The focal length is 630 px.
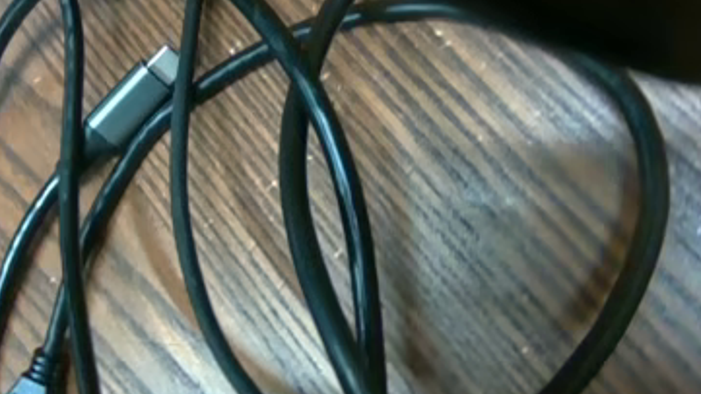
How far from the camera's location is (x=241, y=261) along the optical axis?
0.481ft

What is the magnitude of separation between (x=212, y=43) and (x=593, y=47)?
84mm

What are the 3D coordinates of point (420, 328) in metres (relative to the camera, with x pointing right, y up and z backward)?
(0.014, -0.028, -0.132)

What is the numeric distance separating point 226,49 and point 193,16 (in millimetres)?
11

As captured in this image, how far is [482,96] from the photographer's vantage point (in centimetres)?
13.1

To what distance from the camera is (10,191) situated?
17.3 centimetres

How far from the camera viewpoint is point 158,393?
152 millimetres

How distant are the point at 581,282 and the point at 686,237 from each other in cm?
1.9

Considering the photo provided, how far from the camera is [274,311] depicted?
5.63 inches

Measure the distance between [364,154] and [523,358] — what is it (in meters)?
0.05

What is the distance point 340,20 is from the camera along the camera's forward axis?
0.443ft

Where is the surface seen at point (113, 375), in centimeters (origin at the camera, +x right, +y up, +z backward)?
(-6.2, -4.7, -15.7)

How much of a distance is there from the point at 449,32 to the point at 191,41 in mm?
60

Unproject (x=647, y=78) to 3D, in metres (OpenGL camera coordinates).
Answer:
(0.053, 0.021, -0.121)

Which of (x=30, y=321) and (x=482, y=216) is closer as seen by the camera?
(x=482, y=216)

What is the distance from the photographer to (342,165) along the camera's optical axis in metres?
0.12

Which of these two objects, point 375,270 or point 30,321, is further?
point 30,321

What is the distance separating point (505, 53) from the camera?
0.13 meters

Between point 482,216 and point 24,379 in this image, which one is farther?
point 24,379

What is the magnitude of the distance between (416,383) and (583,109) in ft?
0.21

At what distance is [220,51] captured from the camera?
15.2cm
